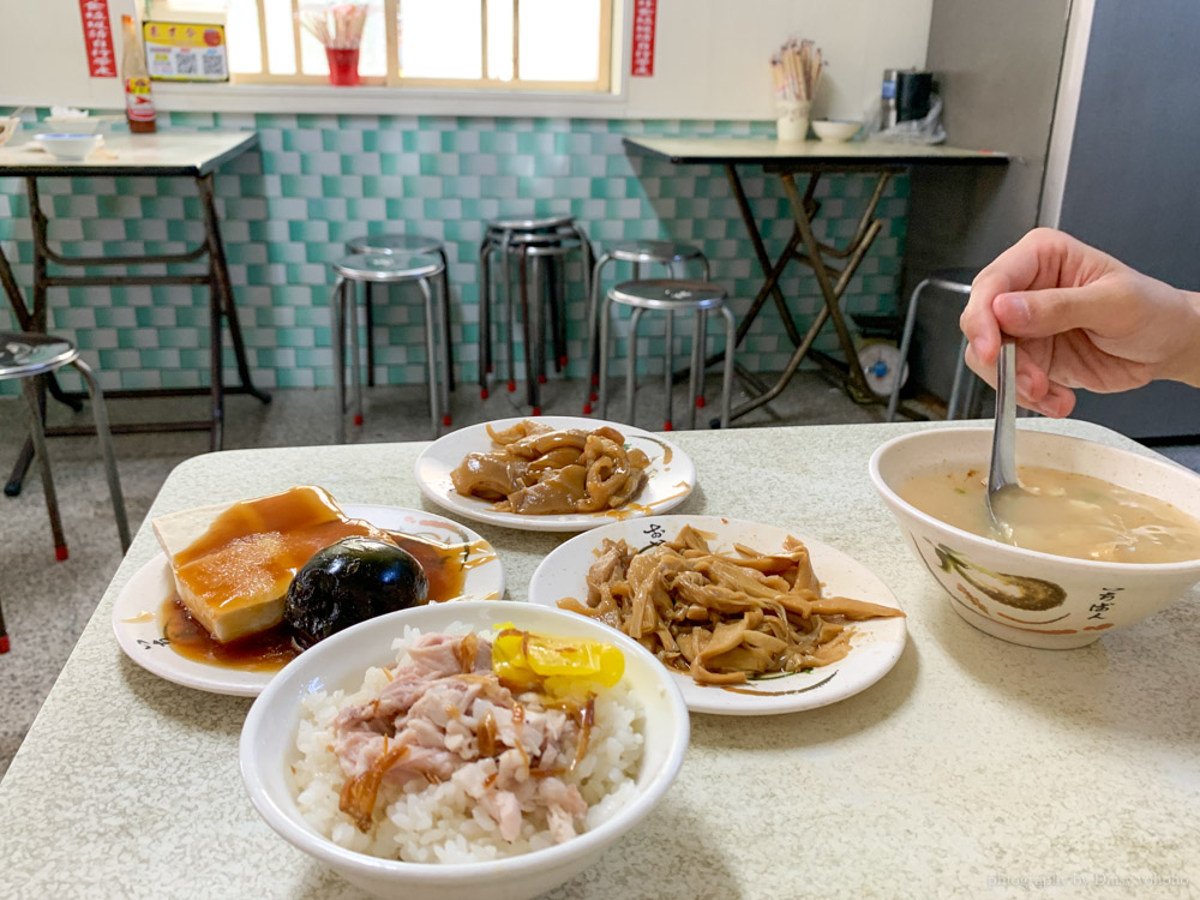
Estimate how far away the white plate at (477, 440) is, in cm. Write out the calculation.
Edge pixels: (414, 473), (695, 473)
Actual span ~ 33.7 cm
Span in pixels = 695 - 414 = 281 px
Focal length ~ 960 px
Distance from the camera = focal length * actual span / span in pixels = 960 * 33.7 / 281 = 115.1 cm
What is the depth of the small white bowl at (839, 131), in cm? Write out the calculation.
Edge pixels: (811, 125), (861, 128)
Actual span ~ 19.8 cm
Span in pixels = sqrt((861 - 811)**2 + (128 - 125)**2) = 50 px
Distance from the camera = focal length * actual span / span in pixels = 960 * 19.8 / 50 = 380.2 cm
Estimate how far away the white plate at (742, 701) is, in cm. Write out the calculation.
Edge pixels: (526, 599), (897, 599)
Actual span ~ 33.3 cm
Span in pixels = 897 - 526 = 371 px
Distance from the camera = focal length * actual span / span in pixels = 960 * 33.3 / 371 = 86.2 cm
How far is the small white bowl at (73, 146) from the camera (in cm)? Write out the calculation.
Edge pixels: (37, 142), (102, 142)
Actual span ~ 18.2 cm
Span in pixels = 102 - 37 = 65 px
Distance from the camera = focal length * actual span / span in pixels = 960 * 18.2 / 65 = 268.8 cm
